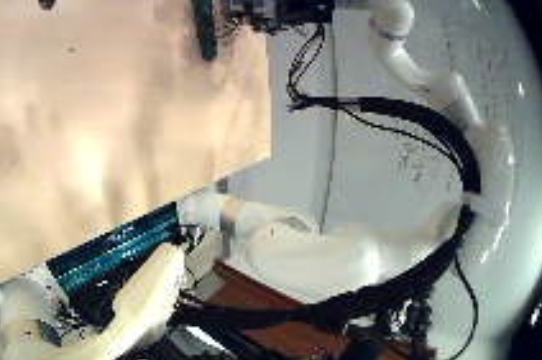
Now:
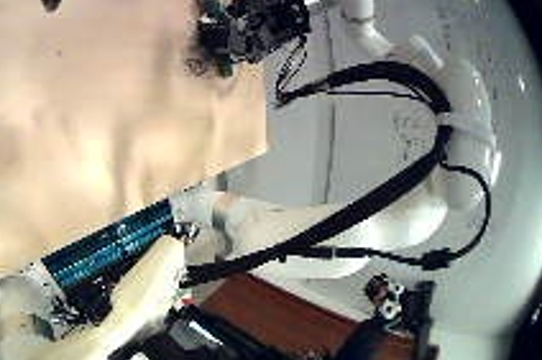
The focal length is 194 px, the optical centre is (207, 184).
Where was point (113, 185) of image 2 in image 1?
[116, 189]
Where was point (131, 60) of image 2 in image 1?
[138, 60]
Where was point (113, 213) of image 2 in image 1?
[117, 217]
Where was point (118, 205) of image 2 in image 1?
[122, 210]
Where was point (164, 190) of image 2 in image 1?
[170, 194]
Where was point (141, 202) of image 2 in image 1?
[146, 207]
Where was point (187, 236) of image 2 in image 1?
[192, 239]
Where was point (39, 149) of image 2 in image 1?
[43, 150]
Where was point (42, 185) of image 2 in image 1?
[45, 187]
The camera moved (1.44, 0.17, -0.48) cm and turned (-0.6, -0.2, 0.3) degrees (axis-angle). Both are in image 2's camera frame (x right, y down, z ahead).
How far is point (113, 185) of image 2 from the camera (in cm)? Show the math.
Same point in image 1: (116, 189)
Lens distortion: too large to triangulate
Depth by eye ≈ 33.6 cm
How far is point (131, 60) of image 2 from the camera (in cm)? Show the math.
Same point in image 1: (138, 60)
Lens distortion: too large to triangulate
Depth by eye ≈ 30.4 cm
